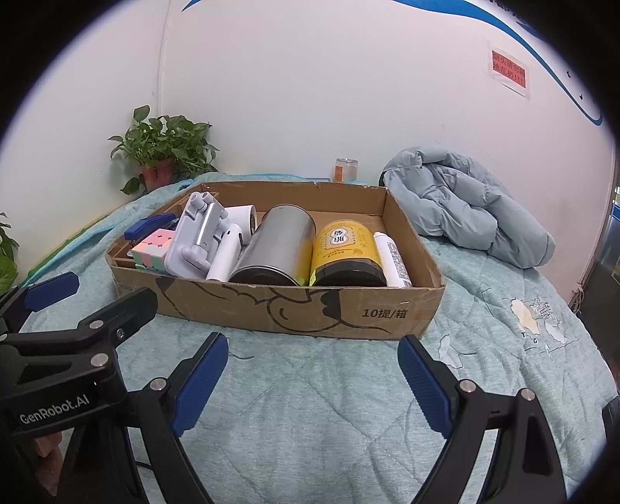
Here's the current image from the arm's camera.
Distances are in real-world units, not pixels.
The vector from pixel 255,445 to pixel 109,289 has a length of 13 inches.
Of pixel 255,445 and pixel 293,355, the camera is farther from pixel 293,355.
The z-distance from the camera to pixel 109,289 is 11 inches.
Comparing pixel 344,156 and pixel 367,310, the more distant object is pixel 344,156.
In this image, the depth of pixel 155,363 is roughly 8 inches.
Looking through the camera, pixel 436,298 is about 9 inches away.
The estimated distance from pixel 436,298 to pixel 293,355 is 6 inches.
